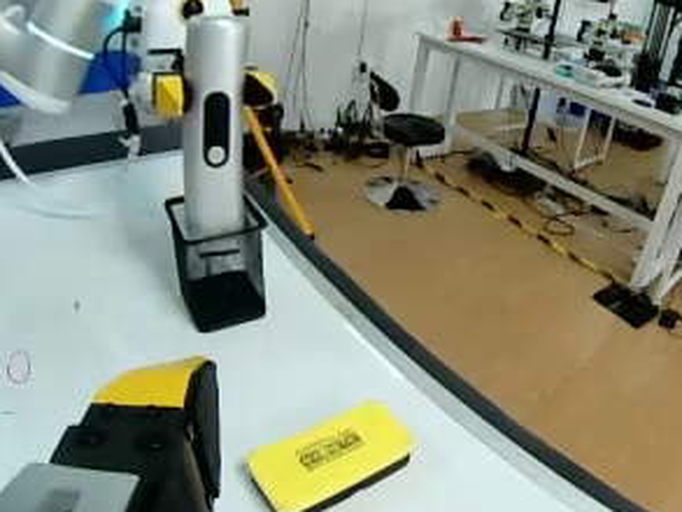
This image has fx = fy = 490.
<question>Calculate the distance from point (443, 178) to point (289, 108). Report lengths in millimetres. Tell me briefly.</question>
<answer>Point (443, 178) and point (289, 108) sit about 967 millimetres from each other.</answer>
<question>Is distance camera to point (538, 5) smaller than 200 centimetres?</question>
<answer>no</answer>
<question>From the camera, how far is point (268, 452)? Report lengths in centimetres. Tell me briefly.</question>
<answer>The camera sees point (268, 452) at a depth of 30.9 centimetres.</answer>
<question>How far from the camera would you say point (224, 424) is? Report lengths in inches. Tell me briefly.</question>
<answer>The estimated depth of point (224, 424) from the camera is 14.0 inches.</answer>
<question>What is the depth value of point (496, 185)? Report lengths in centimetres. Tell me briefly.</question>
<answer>In this image, the depth of point (496, 185) is roughly 256.7 centimetres.</answer>
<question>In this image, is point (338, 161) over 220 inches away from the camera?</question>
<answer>no</answer>
